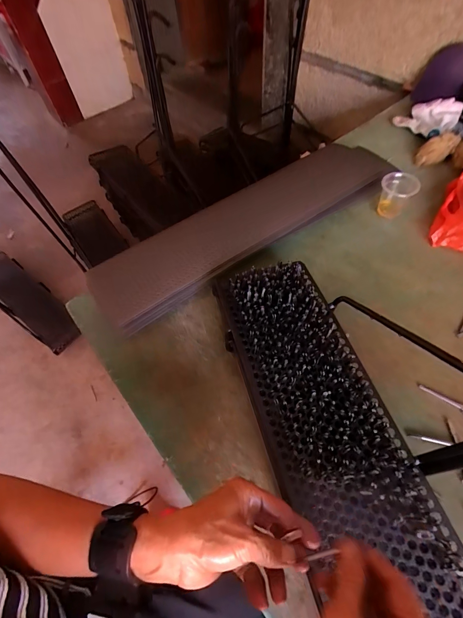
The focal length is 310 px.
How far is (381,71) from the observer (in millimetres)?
1025

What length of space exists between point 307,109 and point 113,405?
56.30 inches

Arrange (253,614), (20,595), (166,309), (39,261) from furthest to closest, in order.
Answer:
(39,261) > (166,309) > (253,614) > (20,595)

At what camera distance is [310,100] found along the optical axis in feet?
4.369

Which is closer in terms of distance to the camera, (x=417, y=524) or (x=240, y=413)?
(x=417, y=524)

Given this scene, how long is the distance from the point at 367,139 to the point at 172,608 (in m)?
0.999

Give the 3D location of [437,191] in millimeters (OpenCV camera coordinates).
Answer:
(443, -253, 684)

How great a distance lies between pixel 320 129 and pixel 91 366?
1.322m

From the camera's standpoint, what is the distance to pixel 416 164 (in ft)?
2.403

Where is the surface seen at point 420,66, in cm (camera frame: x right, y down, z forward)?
(54.1, -69.4, 91.9)

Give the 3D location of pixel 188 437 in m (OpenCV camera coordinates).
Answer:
(-0.059, 0.175, 0.417)

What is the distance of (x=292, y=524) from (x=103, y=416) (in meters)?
0.846

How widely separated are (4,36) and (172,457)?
202.2 cm

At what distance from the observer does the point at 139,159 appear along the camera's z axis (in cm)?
113.6

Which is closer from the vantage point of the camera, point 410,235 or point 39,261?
point 410,235

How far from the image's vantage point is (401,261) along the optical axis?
0.575m

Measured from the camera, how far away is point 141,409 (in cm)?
44.0

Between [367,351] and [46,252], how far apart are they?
1506 millimetres

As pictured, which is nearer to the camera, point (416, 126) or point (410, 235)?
point (410, 235)

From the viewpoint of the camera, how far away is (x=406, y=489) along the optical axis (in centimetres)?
30.3

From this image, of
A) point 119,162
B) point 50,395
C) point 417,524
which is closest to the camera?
point 417,524

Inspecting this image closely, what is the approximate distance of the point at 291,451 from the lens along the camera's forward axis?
33.2 centimetres

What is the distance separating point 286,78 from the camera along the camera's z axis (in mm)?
1322
